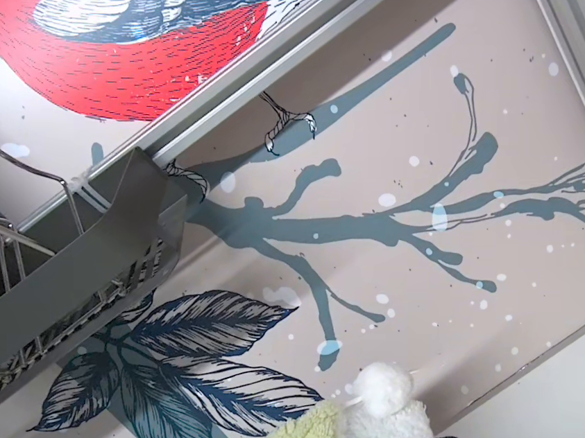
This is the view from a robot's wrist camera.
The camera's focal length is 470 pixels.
- Taking depth into account, what's the distance between the surface at (286, 143) and the surface at (536, 364)? (Unit: centimetres)
- 38.1 centimeters
- Taking depth into account, what's the distance between the surface at (407, 407) and the surface at (261, 66)? (Unit: centimetres)
- 31.1 centimeters
- Taking depth into account, what's the distance between the surface at (515, 234) and the surface at (579, 330)? (Unit: centimetres)
- 14.3 centimeters
